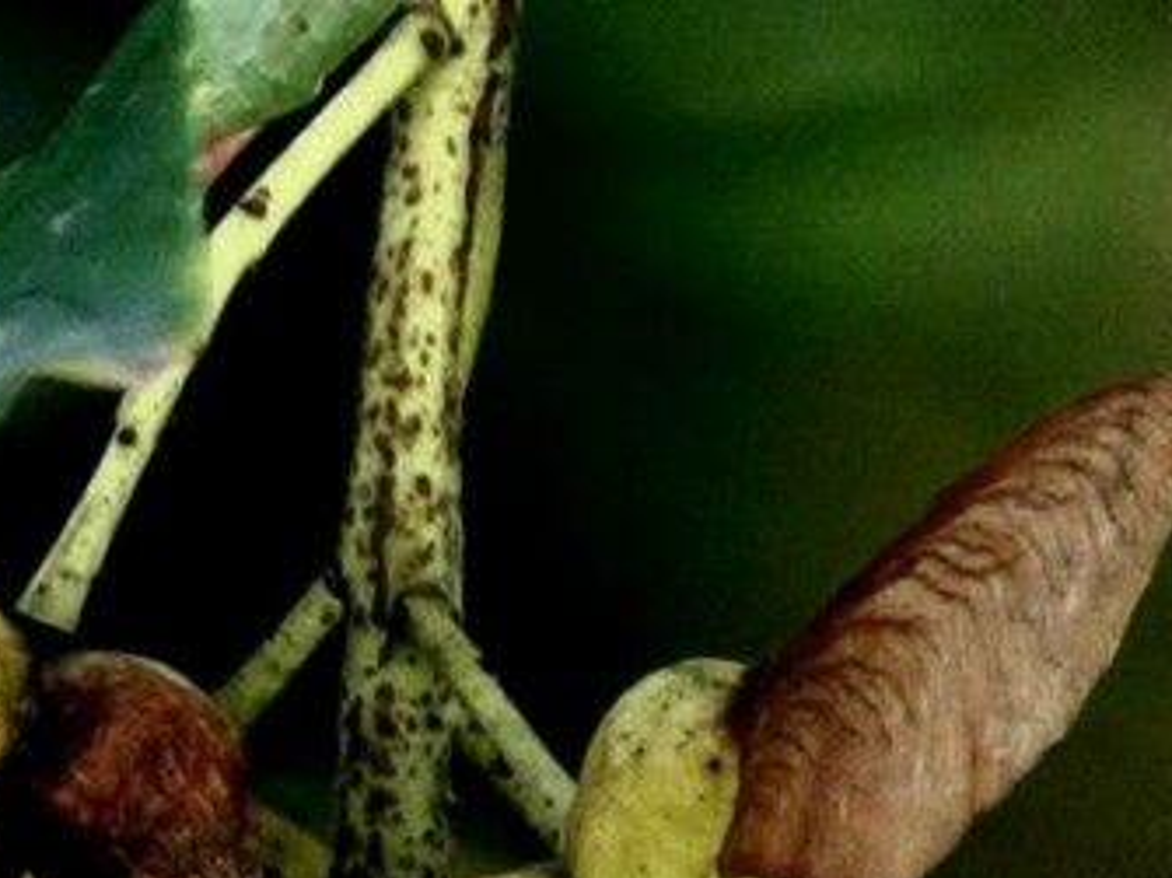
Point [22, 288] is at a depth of 17.9 centimeters.
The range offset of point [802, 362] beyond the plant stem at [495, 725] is 5.1 centimeters.
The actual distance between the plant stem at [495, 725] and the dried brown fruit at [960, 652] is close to 2.7 centimeters.
